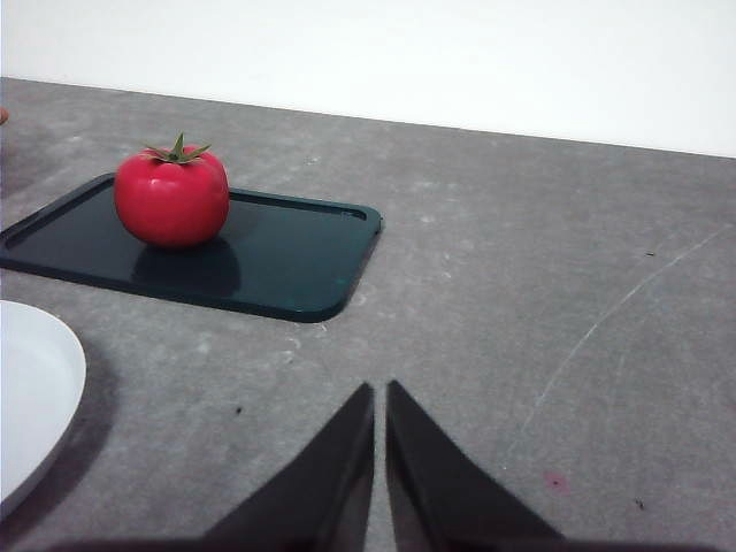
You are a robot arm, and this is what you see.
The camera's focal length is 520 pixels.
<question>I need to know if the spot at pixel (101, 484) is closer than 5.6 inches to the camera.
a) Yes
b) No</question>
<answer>b</answer>
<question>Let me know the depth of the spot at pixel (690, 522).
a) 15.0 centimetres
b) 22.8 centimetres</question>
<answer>b</answer>
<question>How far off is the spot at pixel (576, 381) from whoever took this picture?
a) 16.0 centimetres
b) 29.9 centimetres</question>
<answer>b</answer>
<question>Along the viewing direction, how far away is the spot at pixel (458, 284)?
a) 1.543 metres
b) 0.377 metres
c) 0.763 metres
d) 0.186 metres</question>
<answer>b</answer>
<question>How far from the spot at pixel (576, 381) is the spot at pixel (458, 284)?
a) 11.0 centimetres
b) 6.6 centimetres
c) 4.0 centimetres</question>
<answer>a</answer>
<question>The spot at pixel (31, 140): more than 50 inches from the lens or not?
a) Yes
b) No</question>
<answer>b</answer>
